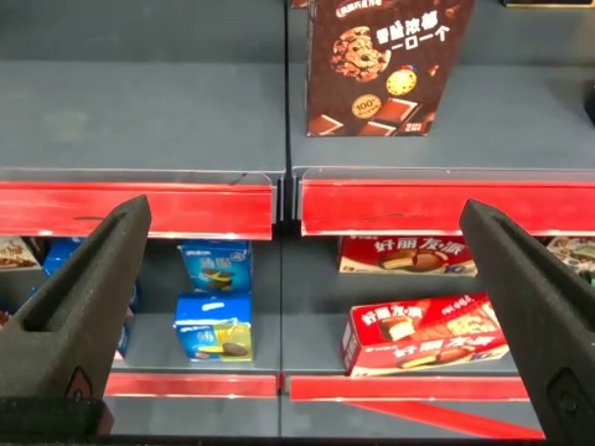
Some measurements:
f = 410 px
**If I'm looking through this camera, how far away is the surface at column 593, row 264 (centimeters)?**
69.1 centimeters

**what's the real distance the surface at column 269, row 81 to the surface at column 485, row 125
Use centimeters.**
18.3 centimeters

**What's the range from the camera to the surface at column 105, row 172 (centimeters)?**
27.5 centimeters

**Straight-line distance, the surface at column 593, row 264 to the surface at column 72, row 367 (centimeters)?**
81.5 centimeters

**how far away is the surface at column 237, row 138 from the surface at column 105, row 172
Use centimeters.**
9.7 centimeters

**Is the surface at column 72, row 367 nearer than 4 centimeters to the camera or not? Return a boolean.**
False

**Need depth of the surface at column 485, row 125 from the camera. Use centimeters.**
33.0 centimeters

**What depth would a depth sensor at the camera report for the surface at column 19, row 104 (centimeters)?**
31.7 centimeters

